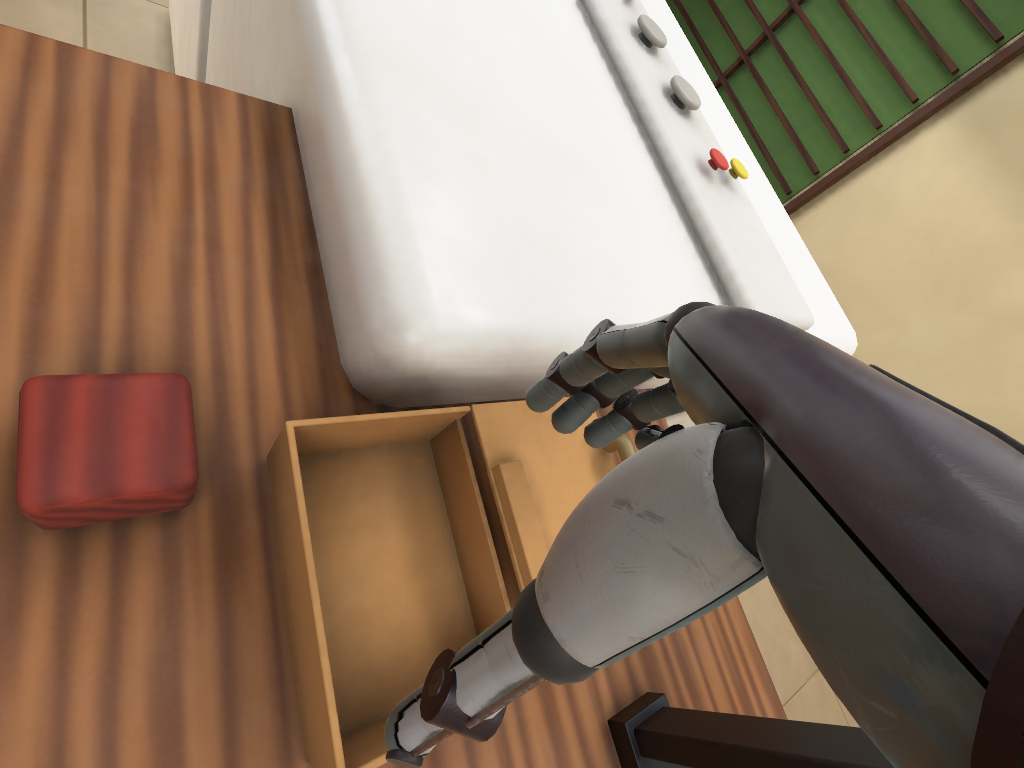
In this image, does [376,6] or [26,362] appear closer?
[26,362]

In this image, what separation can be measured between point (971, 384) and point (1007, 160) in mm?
807

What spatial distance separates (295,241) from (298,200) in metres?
0.034

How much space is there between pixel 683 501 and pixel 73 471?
19.5 centimetres

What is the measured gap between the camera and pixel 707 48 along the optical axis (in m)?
2.498

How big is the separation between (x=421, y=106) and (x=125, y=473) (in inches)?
10.26

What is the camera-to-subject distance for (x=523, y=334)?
27.3 centimetres

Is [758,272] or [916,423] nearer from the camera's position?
[916,423]

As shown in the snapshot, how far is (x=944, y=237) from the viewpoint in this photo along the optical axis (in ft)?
6.036

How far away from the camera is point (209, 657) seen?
190mm

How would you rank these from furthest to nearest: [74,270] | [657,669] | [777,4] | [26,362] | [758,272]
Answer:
[777,4]
[758,272]
[657,669]
[74,270]
[26,362]

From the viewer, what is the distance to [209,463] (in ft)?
0.716

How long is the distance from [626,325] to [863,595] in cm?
12.0

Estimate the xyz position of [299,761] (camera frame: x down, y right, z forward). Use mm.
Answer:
(153, -86, 192)

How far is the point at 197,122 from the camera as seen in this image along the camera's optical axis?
29.0 centimetres

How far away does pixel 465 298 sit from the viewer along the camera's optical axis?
0.831 ft

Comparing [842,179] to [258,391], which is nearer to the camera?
[258,391]

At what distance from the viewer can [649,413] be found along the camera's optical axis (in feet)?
0.671

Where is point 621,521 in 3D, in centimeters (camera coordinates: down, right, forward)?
(2.4, 1.9, 8.4)

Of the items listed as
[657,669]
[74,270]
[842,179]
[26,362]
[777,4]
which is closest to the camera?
[26,362]

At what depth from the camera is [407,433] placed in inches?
10.05

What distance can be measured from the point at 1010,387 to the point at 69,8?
3.050 meters

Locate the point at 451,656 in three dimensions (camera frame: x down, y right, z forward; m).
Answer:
(0.071, -0.016, 0.124)
